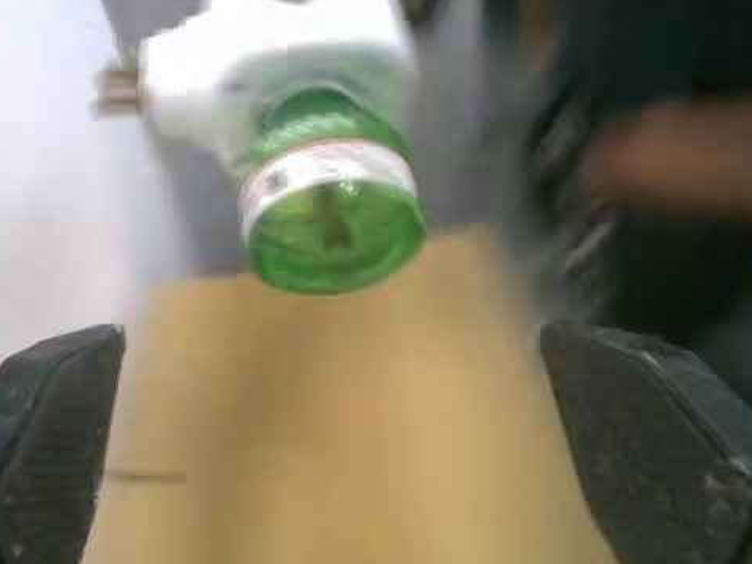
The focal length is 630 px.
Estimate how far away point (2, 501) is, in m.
0.062
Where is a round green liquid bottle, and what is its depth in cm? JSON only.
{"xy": [327, 203], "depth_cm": 13.1}
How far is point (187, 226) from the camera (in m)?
0.775
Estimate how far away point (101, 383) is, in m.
0.092
